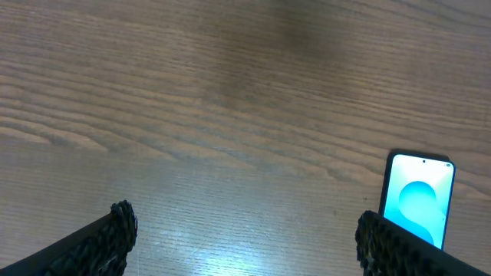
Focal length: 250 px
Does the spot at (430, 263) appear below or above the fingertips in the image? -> below
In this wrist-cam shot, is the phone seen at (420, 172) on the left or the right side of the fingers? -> right
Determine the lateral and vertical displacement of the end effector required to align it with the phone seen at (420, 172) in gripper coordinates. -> right by 19.2 centimetres and down by 8.2 centimetres
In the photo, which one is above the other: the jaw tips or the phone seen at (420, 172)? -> the phone seen at (420, 172)
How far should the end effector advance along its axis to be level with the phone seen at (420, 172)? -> 16.0 centimetres
